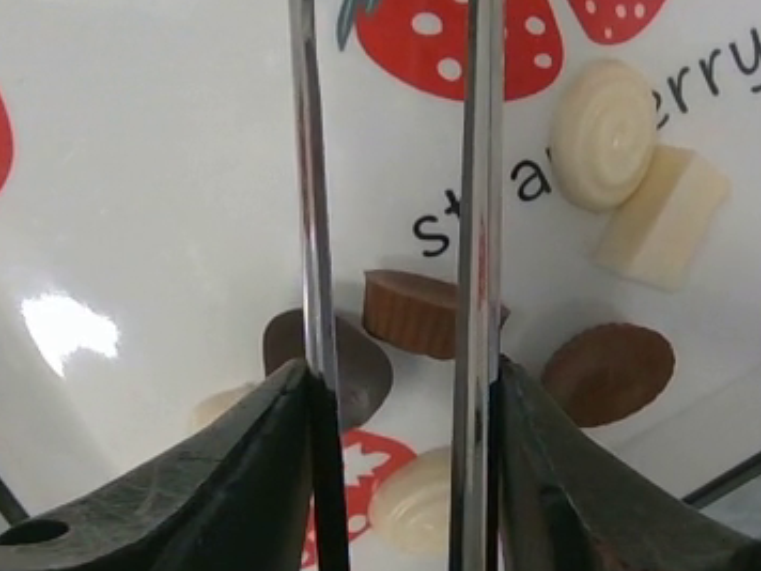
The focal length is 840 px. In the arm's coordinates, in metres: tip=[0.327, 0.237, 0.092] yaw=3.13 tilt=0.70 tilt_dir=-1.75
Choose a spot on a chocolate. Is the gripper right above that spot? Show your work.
Chocolate: at (614, 368)
Where the gripper would land: (381, 310)
Error right in the image ≈ 0.060 m
Error up in the image ≈ -0.017 m
Image right, in the arm's axes = (cos(yaw), sin(yaw)) = (cos(3.13), sin(3.13)) = (-1.000, 0.012)
Image up, in the arm's axes = (-sin(yaw), cos(yaw)) = (-0.012, -1.000)
Move = error right × image right + error up × image up = 0.060 × (-1.000, 0.012) + (-0.017) × (-0.012, -1.000) = (-0.060, 0.018) m
Target = tip + move = (0.327, 0.237) + (-0.060, 0.018) = (0.267, 0.255) m
Distance to move = √((-0.060)² + 0.018²) = 0.063 m
Lined up (within 0.02 m)? 0.063 ≥ 0.02, so no
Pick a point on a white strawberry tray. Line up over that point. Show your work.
White strawberry tray: at (20, 120)
Where the gripper would land: (381, 310)
Error right in the image ≈ -0.085 m
Error up in the image ≈ 0.046 m
Image right, in the arm's axes = (cos(yaw), sin(yaw)) = (cos(3.13), sin(3.13)) = (-1.000, 0.012)
Image up, in the arm's axes = (-sin(yaw), cos(yaw)) = (-0.012, -1.000)
Move = error right × image right + error up × image up = -0.085 × (-1.000, 0.012) + 0.046 × (-0.012, -1.000) = (0.084, -0.047) m
Target = tip + move = (0.327, 0.237) + (0.084, -0.047) = (0.411, 0.190) m
Distance to move = √(0.084² + (-0.047)²) = 0.096 m
Already lined up (within 0.02 m)? 0.096 ≥ 0.02, so no
